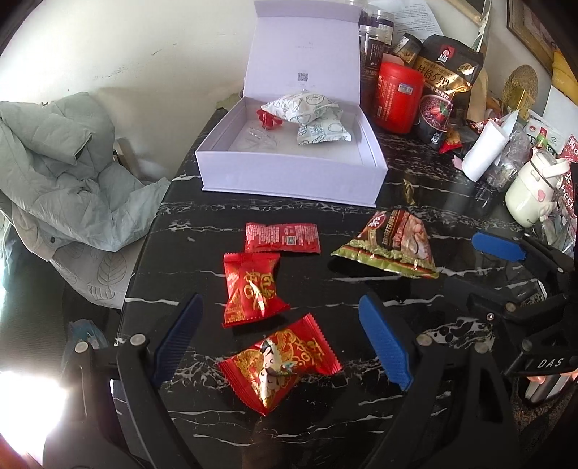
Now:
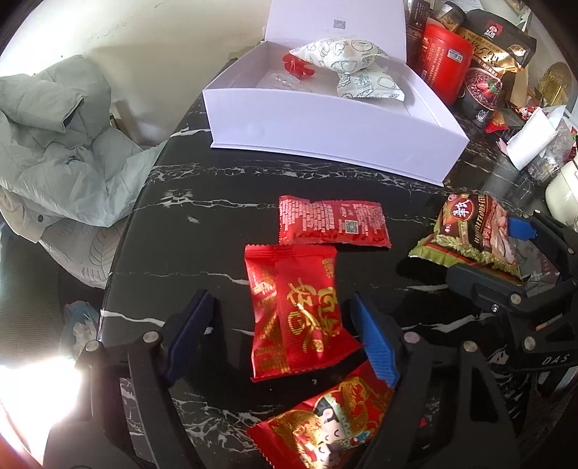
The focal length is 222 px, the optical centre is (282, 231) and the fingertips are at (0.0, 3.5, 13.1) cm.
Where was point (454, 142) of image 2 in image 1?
[377, 175]
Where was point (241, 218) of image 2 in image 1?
[221, 237]
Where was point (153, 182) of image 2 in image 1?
[163, 214]
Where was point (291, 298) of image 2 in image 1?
[245, 278]
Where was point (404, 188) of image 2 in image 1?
[338, 212]
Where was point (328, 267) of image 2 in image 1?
[272, 264]
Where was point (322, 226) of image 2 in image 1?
[271, 240]
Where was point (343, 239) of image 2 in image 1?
[284, 248]
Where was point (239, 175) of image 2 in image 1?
[221, 210]
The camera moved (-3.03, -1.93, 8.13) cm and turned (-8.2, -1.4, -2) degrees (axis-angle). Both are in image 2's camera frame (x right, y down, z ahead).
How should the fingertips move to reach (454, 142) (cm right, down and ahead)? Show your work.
Match in image 1: (377, 175)
Lens distortion: too large to triangulate
Depth ≈ 13.0 cm
Right of the camera ≈ 14.1 cm
Down from the camera ≈ -7.2 cm
From the fingertips = (right, down, depth) - fingertips = (14.1, -7.2, 13.0) - (0.0, 3.5, 13.1) = (14.1, -10.7, -0.1) cm
Between the fingers? no
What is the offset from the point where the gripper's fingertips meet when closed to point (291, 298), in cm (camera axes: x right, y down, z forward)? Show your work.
Match in image 1: (245, 278)
Lens distortion: small
With the camera's turn undone = (245, 278) rotated by (8.2, 1.4, 2) degrees = (250, 244)
Disparity in y = 244 - 298 = -54 px
Pixels from centre = 244 - 231 = 13 px
Depth = (focal length · move down - pixels from centre · move ahead) / disparity = (222 · (-1.93) - 13 · 8.13) / (-54) = (-428.46 - 105.69) / (-54) = -534.15 / (-54) = 9.9 cm
Right of the camera = (x - centre x) · depth / focal length = (291 - 282) · 9.9 / 222 = 0.4 cm
Down from the camera = (y - centre y) · depth / focal length = (298 - 231) · 9.9 / 222 = 3.0 cm
From the fingertips = (right, down, depth) - fingertips = (0.4, 3.0, 9.9) - (0.0, 3.5, 13.1) = (0.4, -0.5, -3.2) cm
Between the fingers? maybe
